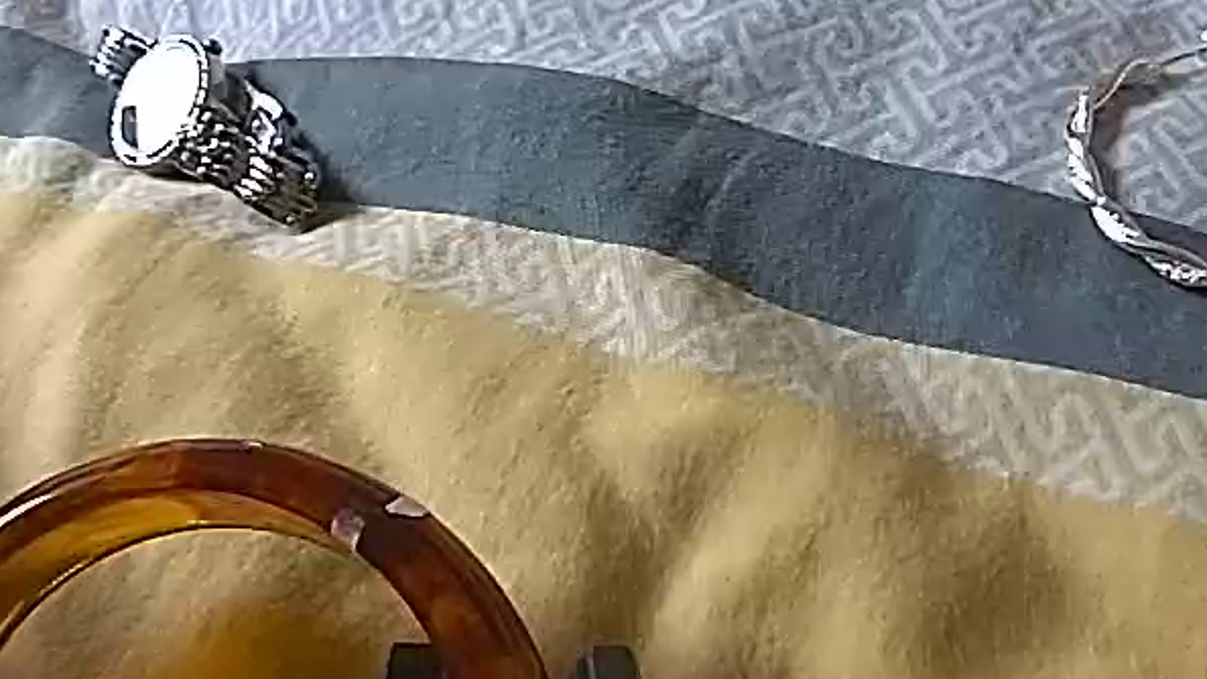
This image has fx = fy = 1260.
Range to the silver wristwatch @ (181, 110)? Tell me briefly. It's about 7.8 in away.
